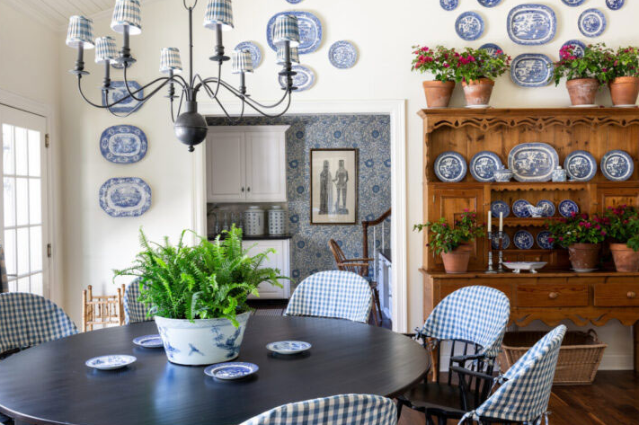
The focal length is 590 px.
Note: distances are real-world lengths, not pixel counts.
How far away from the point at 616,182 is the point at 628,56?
0.86m

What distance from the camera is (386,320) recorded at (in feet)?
20.0

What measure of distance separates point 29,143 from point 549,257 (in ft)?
12.1

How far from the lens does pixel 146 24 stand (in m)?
4.26

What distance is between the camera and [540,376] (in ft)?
5.90

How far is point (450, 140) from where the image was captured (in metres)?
4.32

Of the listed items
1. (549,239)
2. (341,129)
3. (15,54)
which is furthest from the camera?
(341,129)

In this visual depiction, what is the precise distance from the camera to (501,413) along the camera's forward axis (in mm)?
1765

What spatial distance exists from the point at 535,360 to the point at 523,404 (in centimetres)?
15

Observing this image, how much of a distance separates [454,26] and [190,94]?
8.13ft

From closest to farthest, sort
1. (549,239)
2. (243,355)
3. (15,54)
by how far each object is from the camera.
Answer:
(243,355), (15,54), (549,239)

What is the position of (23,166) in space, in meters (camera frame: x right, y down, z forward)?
(-1.90, -0.30, 3.84)

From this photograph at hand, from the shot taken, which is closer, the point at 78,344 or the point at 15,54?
the point at 78,344

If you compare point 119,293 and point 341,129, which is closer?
point 119,293

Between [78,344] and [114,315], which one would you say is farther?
[114,315]

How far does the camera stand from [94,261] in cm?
436

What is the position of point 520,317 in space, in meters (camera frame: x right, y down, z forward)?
(1.35, 0.70, 3.97)

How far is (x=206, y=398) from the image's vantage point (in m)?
1.70

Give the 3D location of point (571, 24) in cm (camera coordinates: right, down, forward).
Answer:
(181, -135, 424)

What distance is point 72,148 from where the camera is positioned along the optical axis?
4.33 m

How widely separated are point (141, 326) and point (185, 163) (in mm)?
1845

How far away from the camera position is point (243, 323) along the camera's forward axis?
208cm

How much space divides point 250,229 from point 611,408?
15.0 ft
